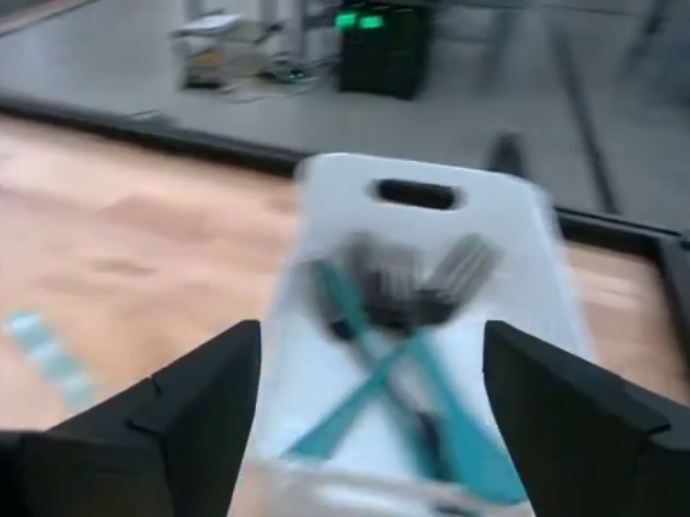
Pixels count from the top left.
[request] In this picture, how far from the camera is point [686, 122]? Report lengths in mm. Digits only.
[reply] 2569
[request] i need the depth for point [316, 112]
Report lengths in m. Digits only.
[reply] 2.408
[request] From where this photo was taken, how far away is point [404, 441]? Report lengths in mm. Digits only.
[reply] 232
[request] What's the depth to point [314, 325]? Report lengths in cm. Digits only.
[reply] 28.6
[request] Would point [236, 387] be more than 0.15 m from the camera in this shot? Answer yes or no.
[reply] no
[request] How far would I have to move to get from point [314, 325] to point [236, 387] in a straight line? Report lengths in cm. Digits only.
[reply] 20.2
